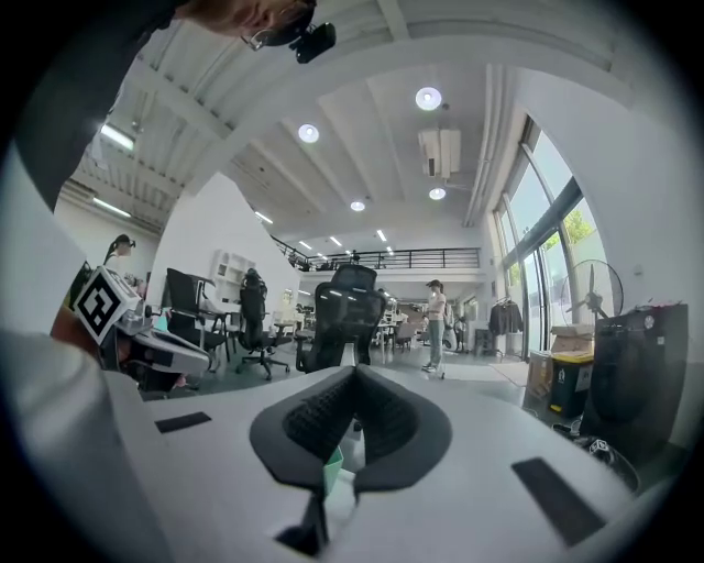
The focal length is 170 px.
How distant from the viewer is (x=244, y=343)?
167.2 cm

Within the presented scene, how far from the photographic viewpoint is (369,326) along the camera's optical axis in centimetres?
115.6

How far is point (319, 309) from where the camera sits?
105.4 cm

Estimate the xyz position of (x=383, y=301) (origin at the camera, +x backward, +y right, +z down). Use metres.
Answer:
(-1.206, 0.204, 0.120)

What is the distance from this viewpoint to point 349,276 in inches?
45.06

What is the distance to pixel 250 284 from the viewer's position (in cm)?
182.2

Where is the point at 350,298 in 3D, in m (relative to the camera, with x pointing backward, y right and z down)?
(-1.111, -0.034, 0.088)

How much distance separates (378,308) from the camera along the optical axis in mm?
1183

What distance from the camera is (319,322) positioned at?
105.5 cm

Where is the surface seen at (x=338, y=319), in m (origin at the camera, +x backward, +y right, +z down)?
(-1.090, -0.115, 0.226)

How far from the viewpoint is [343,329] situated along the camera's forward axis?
3.613ft

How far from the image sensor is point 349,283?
44.51 inches
